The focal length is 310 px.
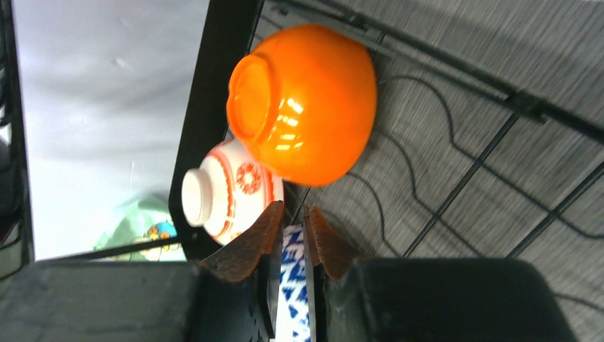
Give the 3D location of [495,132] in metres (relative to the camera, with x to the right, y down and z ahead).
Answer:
(0.103, -0.022, 0.160)

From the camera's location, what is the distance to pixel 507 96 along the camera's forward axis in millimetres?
109

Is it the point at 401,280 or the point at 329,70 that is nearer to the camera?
the point at 401,280

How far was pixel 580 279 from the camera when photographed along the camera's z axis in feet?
0.447

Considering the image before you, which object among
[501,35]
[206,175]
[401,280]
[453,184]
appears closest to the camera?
[401,280]

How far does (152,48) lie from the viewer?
0.340 meters

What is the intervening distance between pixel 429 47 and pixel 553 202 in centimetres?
10.6

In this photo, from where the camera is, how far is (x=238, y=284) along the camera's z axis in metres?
0.045

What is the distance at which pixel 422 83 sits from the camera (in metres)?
0.191

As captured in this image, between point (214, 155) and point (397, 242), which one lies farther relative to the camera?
point (214, 155)

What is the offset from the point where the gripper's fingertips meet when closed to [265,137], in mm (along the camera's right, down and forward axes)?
(-17, -41, 41)

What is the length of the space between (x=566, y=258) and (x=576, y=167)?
0.042 metres

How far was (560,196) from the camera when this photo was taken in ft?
0.461

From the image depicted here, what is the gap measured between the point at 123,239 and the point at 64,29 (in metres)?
0.273

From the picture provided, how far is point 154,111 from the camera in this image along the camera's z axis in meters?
0.384

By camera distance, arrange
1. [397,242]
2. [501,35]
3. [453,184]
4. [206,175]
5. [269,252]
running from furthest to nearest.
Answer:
[206,175], [397,242], [453,184], [501,35], [269,252]

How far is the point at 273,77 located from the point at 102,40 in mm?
244

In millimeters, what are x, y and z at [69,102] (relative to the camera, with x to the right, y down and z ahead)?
(-249, -79, 331)

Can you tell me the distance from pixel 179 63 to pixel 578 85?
0.363 m

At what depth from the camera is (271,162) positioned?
203 millimetres

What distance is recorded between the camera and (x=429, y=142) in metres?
0.189

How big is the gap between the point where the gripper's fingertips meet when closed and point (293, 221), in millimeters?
132

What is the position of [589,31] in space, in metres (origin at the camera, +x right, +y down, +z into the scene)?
(0.123, -0.060, 0.129)

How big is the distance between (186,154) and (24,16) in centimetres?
18.3

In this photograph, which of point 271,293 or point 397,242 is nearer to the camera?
point 271,293

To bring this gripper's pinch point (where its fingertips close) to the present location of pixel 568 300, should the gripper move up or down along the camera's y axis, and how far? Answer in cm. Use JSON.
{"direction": "down", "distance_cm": 4.0}

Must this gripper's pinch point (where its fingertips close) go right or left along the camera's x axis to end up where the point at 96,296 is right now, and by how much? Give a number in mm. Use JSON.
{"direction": "left", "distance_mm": 18}
